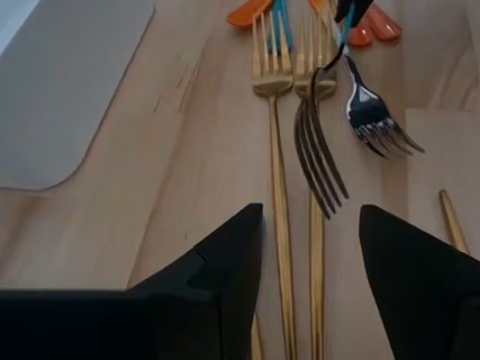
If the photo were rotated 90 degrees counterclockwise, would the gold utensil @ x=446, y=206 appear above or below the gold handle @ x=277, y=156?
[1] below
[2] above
2
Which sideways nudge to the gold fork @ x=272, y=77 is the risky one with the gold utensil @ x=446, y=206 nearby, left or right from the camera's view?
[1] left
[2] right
2
